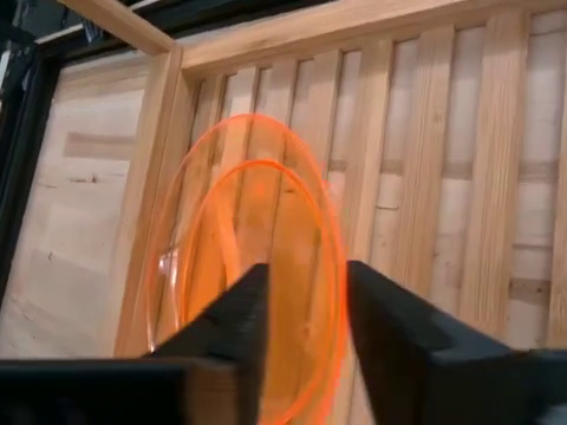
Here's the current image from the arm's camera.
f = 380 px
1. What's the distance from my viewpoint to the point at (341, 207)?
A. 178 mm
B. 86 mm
A
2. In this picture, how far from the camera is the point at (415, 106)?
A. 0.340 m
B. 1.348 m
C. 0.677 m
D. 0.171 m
D
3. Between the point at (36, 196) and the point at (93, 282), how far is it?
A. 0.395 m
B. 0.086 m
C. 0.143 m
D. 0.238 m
C
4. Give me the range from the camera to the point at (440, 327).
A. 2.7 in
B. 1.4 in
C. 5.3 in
A
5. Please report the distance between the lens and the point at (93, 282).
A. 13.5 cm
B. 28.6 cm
B
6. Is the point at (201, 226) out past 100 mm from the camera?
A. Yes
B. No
A
